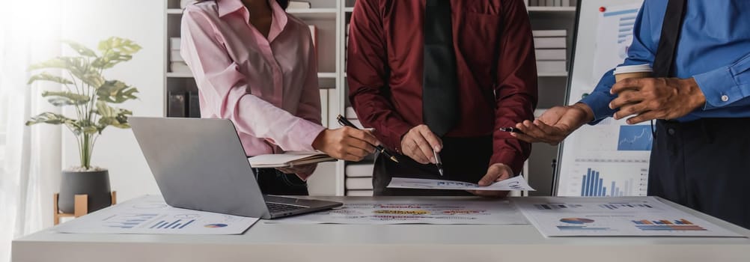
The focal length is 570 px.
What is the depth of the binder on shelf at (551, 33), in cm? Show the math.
Edge pixels: (532, 33), (567, 33)
True size: about 18.5 cm
Size in pixels = 567 - 532 = 35 px
Distance = focal length * true size / size in pixels = 570 * 18.5 / 35 = 301.3 cm
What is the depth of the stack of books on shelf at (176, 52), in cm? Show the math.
Edge pixels: (178, 37), (179, 72)
True size: about 19.0 cm
Size in pixels = sqrt((179 - 178)^2 + (72 - 37)^2) = 35 px
Distance = focal length * true size / size in pixels = 570 * 19.0 / 35 = 309.4 cm
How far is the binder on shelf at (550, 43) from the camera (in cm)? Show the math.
Edge pixels: (534, 42), (566, 42)
True size: about 17.3 cm
Size in pixels = 566 - 534 = 32 px
Distance = focal length * true size / size in pixels = 570 * 17.3 / 32 = 308.2 cm
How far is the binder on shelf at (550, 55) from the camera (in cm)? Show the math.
Edge pixels: (535, 55), (566, 54)
True size: about 16.7 cm
Size in pixels = sqrt((566 - 535)^2 + (55 - 54)^2) = 31 px
Distance = focal length * true size / size in pixels = 570 * 16.7 / 31 = 307.1 cm
